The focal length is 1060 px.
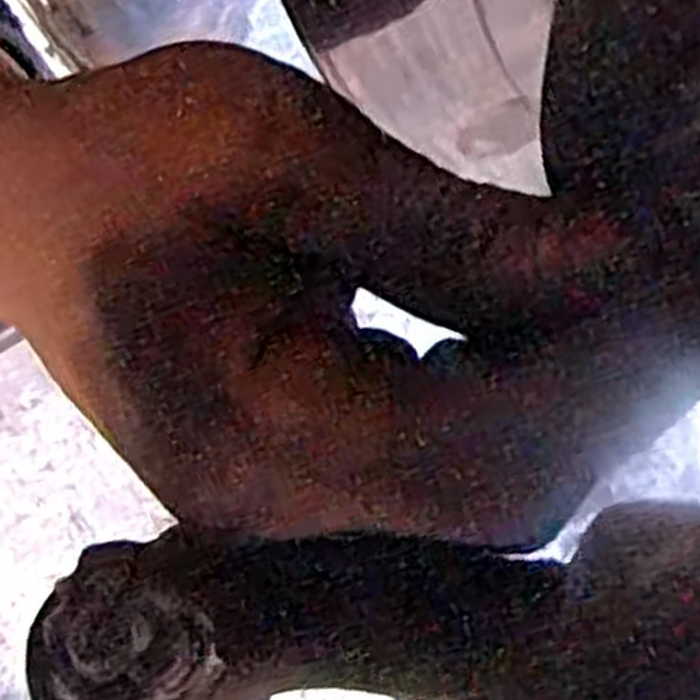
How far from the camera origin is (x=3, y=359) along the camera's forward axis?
0.490 m

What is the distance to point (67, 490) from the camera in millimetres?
472

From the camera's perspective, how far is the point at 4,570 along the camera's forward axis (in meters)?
0.454

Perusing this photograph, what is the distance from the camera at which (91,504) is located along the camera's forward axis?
1.537 feet

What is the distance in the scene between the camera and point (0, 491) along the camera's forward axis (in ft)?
1.544

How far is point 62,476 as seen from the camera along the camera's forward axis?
474 mm

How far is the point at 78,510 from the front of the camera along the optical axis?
468 millimetres
